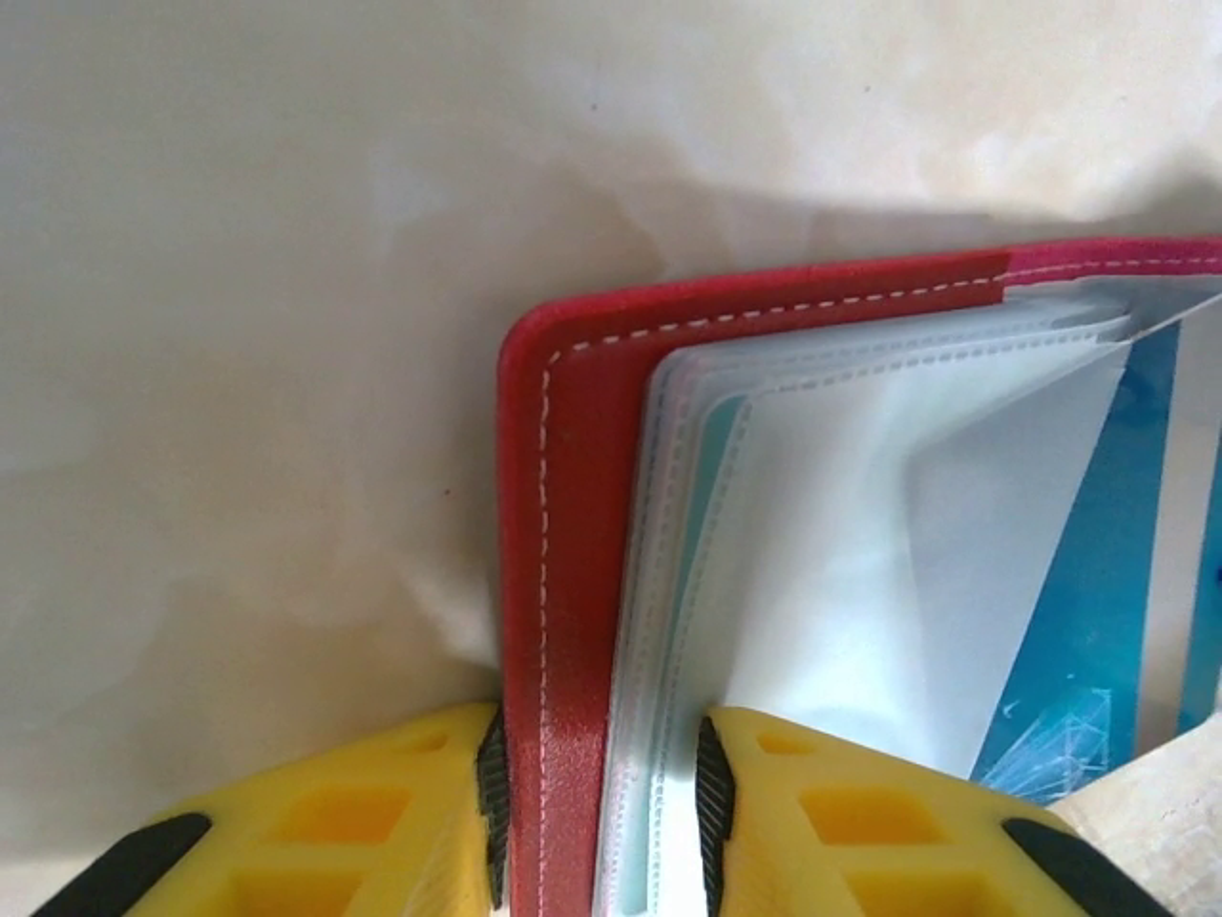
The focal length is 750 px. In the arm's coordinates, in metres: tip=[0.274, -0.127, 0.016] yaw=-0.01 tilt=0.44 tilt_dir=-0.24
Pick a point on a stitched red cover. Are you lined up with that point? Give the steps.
Stitched red cover: pixel (579, 362)
Spot straight below the gripper: (604, 739)
Error right in the picture: about -0.004 m
Error up in the picture: about 0.051 m
Picture right, in the arm's axes = (cos(yaw), sin(yaw)) = (cos(-0.01), sin(-0.01)) = (1.000, -0.010)
Picture up, in the arm's axes = (-sin(yaw), cos(yaw)) = (0.010, 1.000)
Move = error right * picture right + error up * picture up = -0.004 * (1.000, -0.010) + 0.051 * (0.010, 1.000) = (-0.003, 0.051) m
Goal = tip + move = (0.274, -0.127) + (-0.003, 0.051) = (0.271, -0.076) m
Distance to move = sqrt((-0.003)^2 + 0.051^2) = 0.051 m
Lined up (within 0.02 m)? 0.051 >= 0.02, so no
